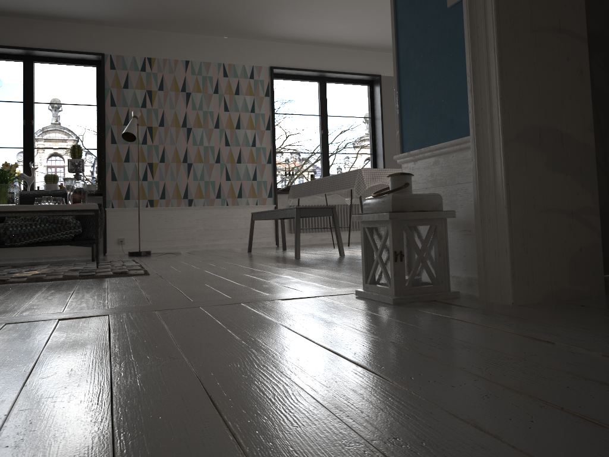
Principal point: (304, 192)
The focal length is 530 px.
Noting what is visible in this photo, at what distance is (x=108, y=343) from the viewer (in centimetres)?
138

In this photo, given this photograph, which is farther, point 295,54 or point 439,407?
point 295,54

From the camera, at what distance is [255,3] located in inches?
251

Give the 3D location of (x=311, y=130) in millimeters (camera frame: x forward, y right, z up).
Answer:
(41516, 587, 4929)

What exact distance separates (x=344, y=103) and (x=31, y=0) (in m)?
37.5

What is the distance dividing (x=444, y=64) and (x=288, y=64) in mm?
5918

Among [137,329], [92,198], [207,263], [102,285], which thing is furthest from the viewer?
[92,198]

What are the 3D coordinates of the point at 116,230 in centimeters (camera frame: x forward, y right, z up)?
(680, -243, -49)

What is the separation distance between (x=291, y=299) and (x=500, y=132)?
3.27 ft

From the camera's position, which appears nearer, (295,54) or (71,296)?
(71,296)

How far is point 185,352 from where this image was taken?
1.24m

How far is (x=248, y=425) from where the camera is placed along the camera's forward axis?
770mm

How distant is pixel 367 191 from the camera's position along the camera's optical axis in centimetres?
633

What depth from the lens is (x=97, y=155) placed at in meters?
6.97

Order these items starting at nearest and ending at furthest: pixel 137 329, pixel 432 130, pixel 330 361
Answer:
pixel 330 361 → pixel 137 329 → pixel 432 130

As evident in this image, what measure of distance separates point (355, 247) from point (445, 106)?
4.45m

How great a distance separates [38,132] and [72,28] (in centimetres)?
3141

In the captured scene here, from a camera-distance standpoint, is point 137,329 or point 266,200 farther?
point 266,200

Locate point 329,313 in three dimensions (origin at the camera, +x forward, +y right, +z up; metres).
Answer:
(1.72, 0.08, -0.39)

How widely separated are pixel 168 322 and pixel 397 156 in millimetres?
1280

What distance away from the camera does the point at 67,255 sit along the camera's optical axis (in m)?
6.82

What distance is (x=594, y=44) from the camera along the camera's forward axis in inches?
101

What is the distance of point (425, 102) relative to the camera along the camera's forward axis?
225 cm
